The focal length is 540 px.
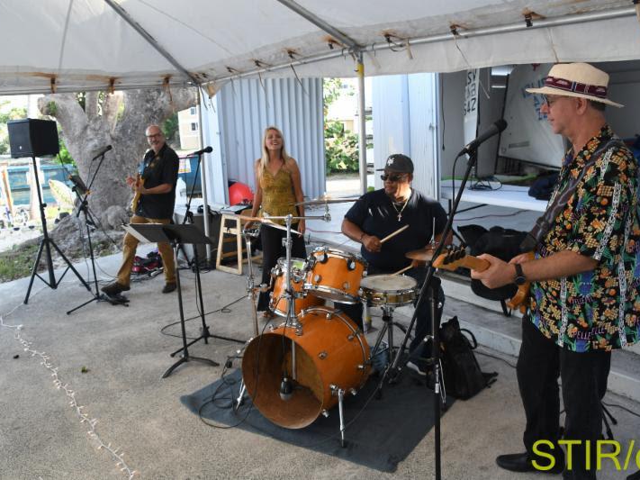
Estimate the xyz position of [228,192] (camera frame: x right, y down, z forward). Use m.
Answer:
(-1.29, -0.67, 7.68)

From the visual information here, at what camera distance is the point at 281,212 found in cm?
500

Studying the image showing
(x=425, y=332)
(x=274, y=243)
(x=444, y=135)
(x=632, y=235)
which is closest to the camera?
(x=632, y=235)

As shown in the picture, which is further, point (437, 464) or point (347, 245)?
point (347, 245)

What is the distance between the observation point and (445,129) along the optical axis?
19.5ft

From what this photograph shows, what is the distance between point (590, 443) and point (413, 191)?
199 cm

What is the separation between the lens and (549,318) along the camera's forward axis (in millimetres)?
2169

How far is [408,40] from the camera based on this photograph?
12.1 ft

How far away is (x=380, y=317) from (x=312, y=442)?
2.05 metres

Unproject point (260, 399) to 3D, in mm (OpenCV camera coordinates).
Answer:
(-363, 974, 3334)

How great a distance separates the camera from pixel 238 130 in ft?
25.8

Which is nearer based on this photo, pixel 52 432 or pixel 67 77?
pixel 52 432

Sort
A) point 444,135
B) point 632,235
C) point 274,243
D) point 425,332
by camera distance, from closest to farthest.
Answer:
1. point 632,235
2. point 425,332
3. point 274,243
4. point 444,135

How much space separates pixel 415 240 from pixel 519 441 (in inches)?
54.3

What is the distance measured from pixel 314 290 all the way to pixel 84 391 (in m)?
1.91

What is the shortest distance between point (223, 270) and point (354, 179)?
29.5ft

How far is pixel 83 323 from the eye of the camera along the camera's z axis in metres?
5.22

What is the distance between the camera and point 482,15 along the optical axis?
312 cm

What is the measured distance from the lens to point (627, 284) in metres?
2.00

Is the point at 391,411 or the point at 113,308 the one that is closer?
the point at 391,411

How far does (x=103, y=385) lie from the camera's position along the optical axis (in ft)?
12.9

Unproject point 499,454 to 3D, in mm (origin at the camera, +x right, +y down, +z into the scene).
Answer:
(944, 1129, 2848)

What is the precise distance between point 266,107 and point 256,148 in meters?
0.63
